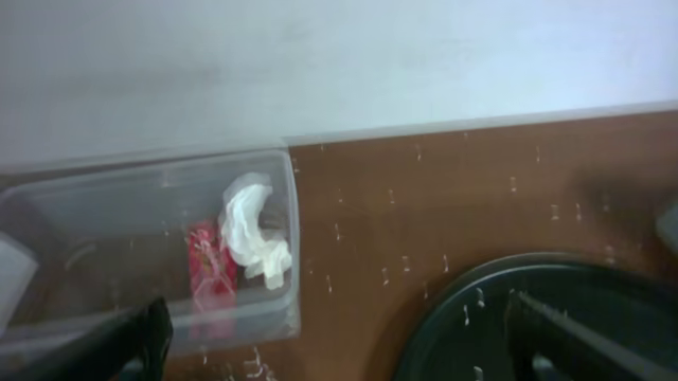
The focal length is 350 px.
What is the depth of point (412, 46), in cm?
45.0
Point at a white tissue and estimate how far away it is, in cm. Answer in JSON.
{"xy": [260, 248], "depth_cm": 37.7}
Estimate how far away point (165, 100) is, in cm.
48.1
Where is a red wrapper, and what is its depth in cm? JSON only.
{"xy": [213, 265], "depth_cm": 38.1}
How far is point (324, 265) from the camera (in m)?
0.39
